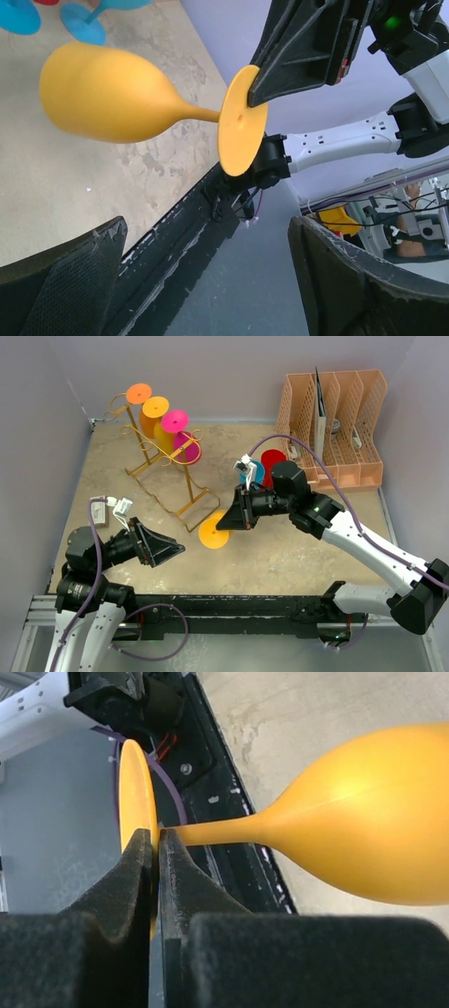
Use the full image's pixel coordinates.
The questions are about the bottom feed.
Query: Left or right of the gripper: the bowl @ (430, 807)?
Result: I'd say right.
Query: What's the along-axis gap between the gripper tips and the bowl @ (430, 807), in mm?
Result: The bowl @ (430, 807): 8 mm.
